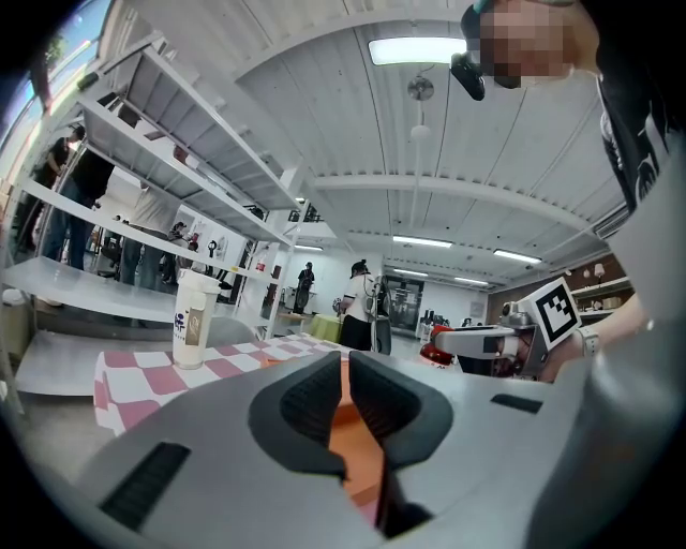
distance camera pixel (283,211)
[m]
1.973 m
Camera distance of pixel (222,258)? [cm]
333.5 cm
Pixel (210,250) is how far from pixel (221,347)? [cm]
281.0 cm
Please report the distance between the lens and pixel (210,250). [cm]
232.5 cm
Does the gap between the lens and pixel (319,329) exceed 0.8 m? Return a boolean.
True
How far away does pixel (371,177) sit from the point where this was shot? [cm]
218.8 cm
